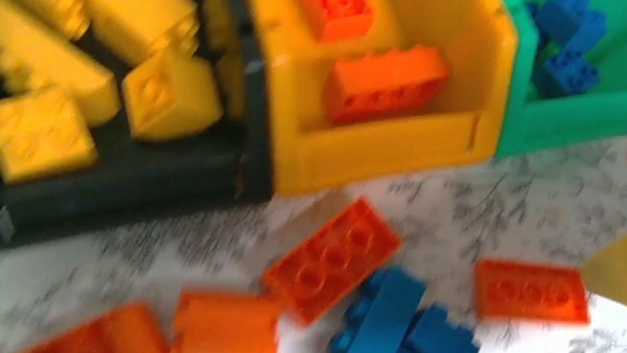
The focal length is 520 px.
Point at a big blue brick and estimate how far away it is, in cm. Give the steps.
Pixel: (365, 348)
Endpoints: (347, 322), (398, 347)
Span in pixels = sqrt((398 - 347)**2 + (347 - 322)**2) = 57 px
Real span ~ 2.6 cm
Depth = focal length * real span / span in pixels = 520 * 2.6 / 57 = 23.7 cm
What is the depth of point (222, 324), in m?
0.211
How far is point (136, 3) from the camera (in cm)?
24.6
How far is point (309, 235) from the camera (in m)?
0.267
